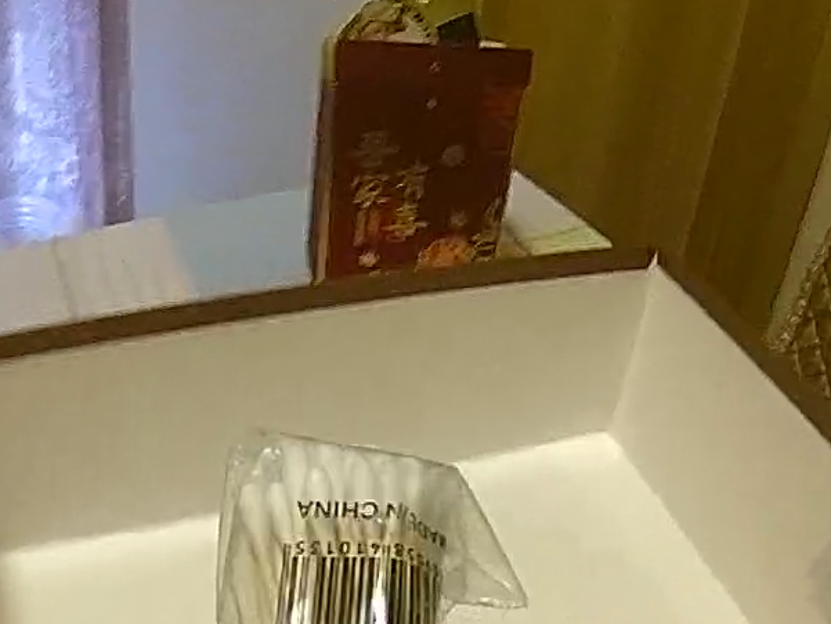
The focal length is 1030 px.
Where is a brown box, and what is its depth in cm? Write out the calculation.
Location: (415, 123)
Endpoints: (315, 158), (510, 166)
Span in pixels = √((510 - 315)² + (166 - 158)²) = 195 px
Physical span ≈ 10.5 cm
Depth = focal length · physical span / span in pixels = 1030 · 10.5 / 195 = 55.5 cm
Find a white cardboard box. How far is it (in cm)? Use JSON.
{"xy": [661, 498], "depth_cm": 49.5}
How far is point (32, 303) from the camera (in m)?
0.587
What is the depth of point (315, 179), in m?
0.565
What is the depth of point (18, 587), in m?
0.428
